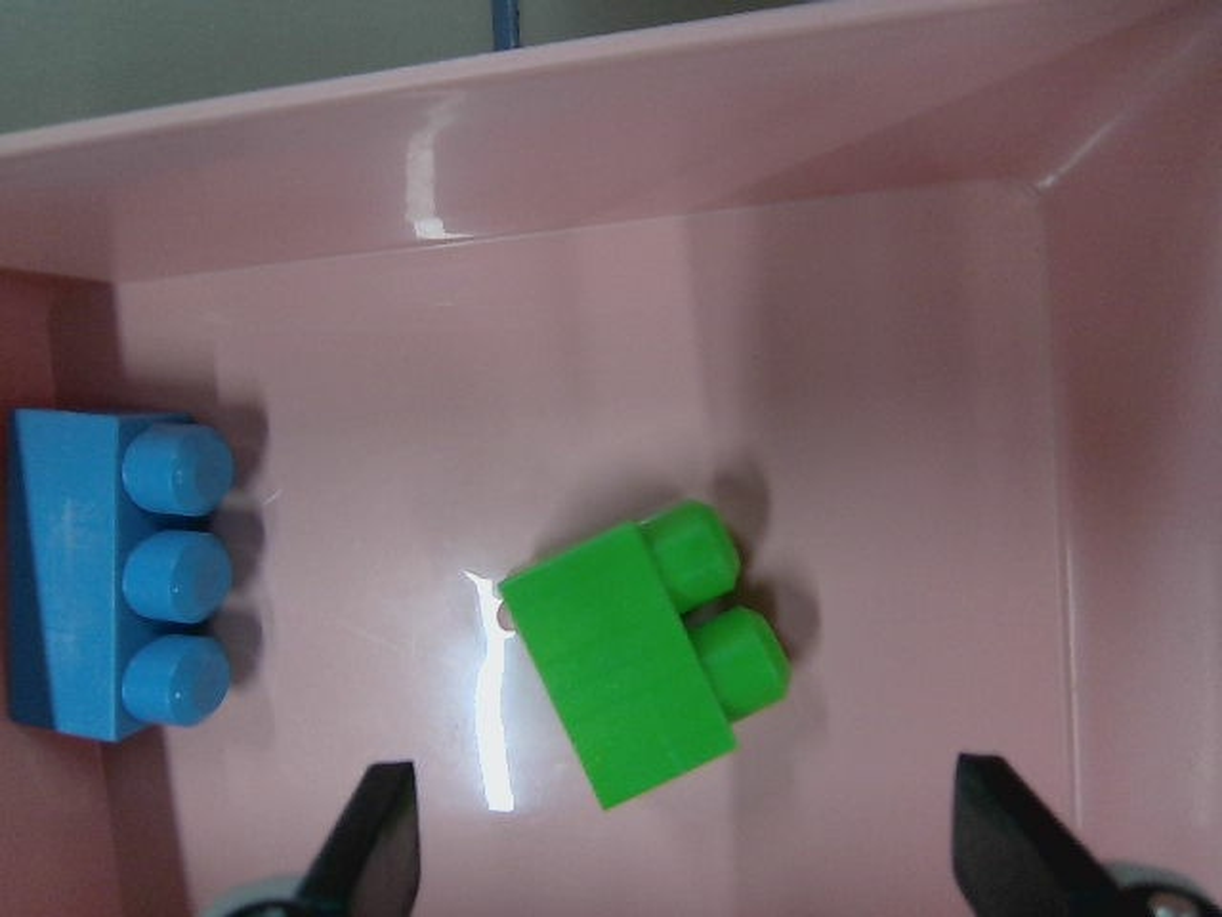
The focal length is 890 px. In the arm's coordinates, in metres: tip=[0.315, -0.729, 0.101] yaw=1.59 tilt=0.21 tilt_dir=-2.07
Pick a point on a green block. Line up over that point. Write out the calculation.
Green block: at (642, 648)
Spot straight below the gripper: (710, 683)
Offset right in the image ≈ -0.017 m
Offset up in the image ≈ 0.009 m
Image right, in the arm's axes = (cos(yaw), sin(yaw)) = (cos(1.59), sin(1.59)) = (-0.019, 1.000)
Image up, in the arm's axes = (-sin(yaw), cos(yaw)) = (-1.000, -0.019)
Move = offset right * image right + offset up * image up = -0.017 * (-0.019, 1.000) + 0.009 * (-1.000, -0.019) = (-0.009, -0.017) m
Target = tip + move = (0.315, -0.729) + (-0.009, -0.017) = (0.306, -0.746) m
Distance to move = sqrt((-0.009)^2 + (-0.017)^2) = 0.019 m
Lined up before moving (within 0.02 m)? 0.019 < 0.02, so yes
